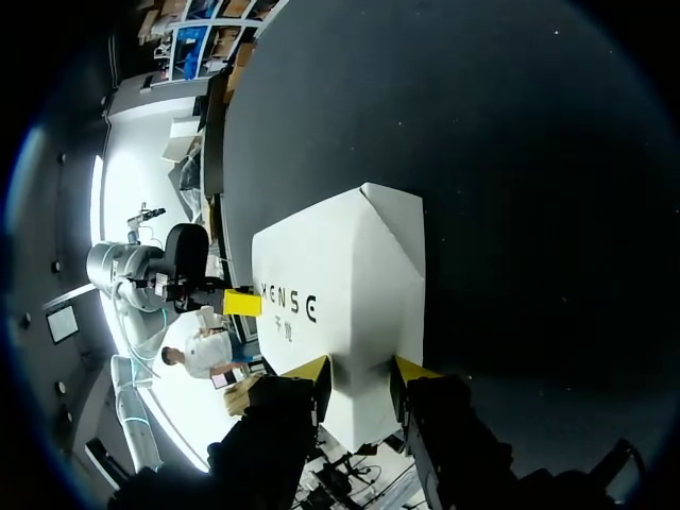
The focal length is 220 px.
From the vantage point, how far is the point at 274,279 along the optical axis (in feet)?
0.559

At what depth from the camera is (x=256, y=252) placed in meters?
0.223

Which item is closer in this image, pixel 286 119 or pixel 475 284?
pixel 475 284

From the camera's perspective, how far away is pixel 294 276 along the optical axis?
137 millimetres

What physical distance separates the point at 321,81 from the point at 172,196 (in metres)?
3.246

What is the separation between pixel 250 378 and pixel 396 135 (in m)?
2.969

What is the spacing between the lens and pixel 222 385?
2473 millimetres

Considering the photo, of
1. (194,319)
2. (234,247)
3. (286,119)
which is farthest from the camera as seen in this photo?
(194,319)

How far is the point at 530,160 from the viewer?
0.211 feet

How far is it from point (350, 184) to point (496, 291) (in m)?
0.121

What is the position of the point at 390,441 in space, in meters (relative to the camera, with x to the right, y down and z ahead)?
(0.178, 0.879, 0.902)

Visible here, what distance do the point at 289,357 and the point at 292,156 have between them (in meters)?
0.201

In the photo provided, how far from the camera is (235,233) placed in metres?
0.542

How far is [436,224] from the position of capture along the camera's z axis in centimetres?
11.0

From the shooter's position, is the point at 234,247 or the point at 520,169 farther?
the point at 234,247

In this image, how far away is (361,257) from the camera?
0.308 feet

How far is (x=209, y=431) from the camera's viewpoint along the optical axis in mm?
2115

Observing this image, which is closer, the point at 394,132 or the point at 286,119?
the point at 394,132

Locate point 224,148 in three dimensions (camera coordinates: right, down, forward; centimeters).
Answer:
(-46.5, -43.6, 60.3)

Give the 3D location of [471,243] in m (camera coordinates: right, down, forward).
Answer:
(0.056, -0.013, 0.098)

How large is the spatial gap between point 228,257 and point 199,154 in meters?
2.160

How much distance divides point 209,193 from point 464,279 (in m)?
1.905

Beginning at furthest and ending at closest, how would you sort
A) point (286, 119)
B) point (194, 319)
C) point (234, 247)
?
point (194, 319), point (234, 247), point (286, 119)
